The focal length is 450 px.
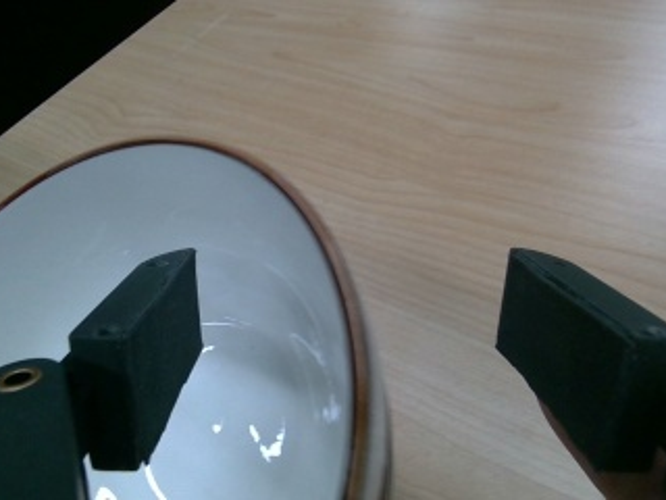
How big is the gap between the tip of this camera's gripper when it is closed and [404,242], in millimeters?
129

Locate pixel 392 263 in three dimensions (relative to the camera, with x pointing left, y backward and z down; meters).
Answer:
(-0.030, -0.231, 0.007)

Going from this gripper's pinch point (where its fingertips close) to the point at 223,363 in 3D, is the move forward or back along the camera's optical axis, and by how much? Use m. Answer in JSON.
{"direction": "forward", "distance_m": 0.080}

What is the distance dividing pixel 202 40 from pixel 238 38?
0.113 ft

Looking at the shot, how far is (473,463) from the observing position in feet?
0.57

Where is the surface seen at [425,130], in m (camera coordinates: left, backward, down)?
(-0.058, -0.286, -0.075)

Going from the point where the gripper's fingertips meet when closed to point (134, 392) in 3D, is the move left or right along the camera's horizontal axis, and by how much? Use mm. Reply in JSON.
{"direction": "left", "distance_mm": 34}

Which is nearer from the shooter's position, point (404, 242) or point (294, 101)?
point (404, 242)

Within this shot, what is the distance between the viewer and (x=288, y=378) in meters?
0.18

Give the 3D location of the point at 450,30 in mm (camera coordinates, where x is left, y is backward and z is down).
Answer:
(-90, -350, -169)

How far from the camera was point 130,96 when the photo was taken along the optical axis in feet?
1.18

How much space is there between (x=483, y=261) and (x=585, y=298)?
14.8 centimetres

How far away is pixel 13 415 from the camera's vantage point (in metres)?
0.06

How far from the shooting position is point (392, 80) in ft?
1.06

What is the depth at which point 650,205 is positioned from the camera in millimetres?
230

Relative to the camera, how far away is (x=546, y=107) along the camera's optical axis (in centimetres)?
28.3

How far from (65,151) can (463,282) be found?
11.49 inches

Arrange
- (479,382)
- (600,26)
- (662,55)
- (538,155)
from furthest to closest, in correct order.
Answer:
(600,26), (662,55), (538,155), (479,382)

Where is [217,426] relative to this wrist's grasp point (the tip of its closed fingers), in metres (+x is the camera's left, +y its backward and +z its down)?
(0.052, -0.074, 0.067)

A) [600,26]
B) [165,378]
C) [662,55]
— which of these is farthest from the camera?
[600,26]

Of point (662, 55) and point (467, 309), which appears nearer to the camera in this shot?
point (467, 309)

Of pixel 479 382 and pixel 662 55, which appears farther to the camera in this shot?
pixel 662 55

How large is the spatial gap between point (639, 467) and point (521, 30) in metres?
0.34

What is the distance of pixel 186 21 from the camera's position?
425mm

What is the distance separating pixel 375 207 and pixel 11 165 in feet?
0.89

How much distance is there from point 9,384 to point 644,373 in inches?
3.63

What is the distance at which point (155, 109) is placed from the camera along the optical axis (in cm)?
34.4
